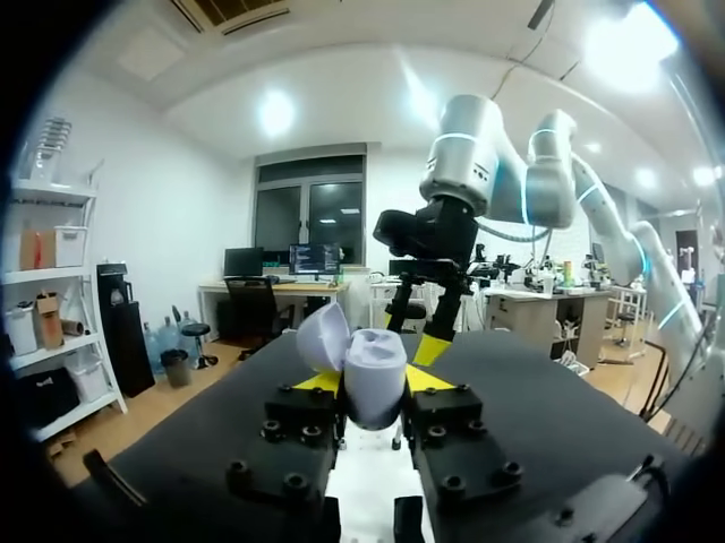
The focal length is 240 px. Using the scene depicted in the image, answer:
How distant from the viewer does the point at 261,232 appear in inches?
120.50

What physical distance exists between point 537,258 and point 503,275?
1.01 metres

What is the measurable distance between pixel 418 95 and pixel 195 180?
252.8 cm

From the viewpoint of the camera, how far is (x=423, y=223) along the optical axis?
252 mm

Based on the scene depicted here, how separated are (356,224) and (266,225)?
50.37 inches

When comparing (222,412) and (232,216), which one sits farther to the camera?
(232,216)

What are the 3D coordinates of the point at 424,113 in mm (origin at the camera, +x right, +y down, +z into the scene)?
(537, -1710, 2035)

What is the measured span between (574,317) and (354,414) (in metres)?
2.01

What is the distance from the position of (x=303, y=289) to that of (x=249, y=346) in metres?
1.05

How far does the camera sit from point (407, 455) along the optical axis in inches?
7.89

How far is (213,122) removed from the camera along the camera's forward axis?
1.72 meters

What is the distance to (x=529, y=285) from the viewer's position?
1.67 metres

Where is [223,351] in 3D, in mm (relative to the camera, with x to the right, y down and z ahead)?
(-1630, 817, 2143)

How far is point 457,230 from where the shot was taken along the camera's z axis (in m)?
0.26

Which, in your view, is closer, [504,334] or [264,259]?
[504,334]

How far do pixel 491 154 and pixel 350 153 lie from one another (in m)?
2.98

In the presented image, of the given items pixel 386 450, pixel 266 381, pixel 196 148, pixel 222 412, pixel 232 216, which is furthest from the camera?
pixel 232 216

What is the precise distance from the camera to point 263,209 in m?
3.04

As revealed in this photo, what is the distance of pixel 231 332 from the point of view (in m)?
2.55

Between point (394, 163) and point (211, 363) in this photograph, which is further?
point (394, 163)

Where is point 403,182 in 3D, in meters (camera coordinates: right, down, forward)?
(0.383, -1.167, 2.786)

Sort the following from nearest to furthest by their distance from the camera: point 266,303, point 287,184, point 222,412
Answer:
point 222,412 < point 266,303 < point 287,184

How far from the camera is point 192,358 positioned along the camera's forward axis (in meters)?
1.65
